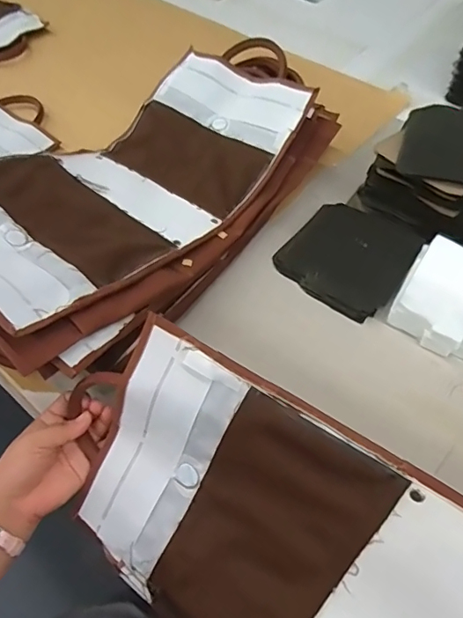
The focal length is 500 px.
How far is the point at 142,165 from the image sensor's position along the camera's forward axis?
68.4 centimetres

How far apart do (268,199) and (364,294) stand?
0.17 meters

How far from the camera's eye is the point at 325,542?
37.4 cm

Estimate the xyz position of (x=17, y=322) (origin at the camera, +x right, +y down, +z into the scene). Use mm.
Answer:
(-180, 11, 405)

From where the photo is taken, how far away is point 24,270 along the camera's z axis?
45.3cm

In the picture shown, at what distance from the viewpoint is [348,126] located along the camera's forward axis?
83.4cm

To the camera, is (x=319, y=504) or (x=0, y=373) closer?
(x=319, y=504)

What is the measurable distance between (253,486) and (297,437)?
0.06 meters

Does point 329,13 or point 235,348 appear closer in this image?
point 235,348

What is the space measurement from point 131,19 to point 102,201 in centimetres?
69.1

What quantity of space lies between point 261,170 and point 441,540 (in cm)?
47.1

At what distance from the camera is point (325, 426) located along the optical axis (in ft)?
1.17

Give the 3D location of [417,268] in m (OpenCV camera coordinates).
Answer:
(0.218, -0.047, 0.609)

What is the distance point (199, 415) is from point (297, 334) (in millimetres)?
235

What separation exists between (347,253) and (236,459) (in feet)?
1.16

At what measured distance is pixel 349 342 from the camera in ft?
1.95

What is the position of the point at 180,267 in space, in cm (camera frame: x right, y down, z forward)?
(-5.6, -4.6, 54.3)

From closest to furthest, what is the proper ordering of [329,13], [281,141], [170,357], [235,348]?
[170,357] < [235,348] < [281,141] < [329,13]

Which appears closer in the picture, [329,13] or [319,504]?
[319,504]

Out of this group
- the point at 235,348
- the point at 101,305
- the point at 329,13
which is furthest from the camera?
the point at 329,13

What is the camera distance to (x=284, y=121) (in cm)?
67.2

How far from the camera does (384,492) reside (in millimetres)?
350

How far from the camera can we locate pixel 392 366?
0.58m
